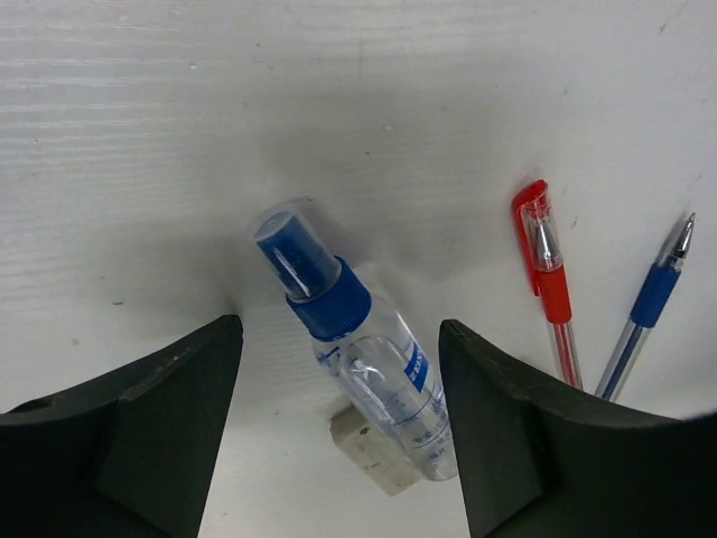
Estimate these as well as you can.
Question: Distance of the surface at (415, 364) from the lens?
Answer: 14.7 cm, roughly.

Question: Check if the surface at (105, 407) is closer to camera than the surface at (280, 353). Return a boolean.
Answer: true

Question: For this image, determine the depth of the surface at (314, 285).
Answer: 12.6 cm.

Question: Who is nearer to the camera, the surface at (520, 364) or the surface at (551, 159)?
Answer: It's the surface at (520, 364).

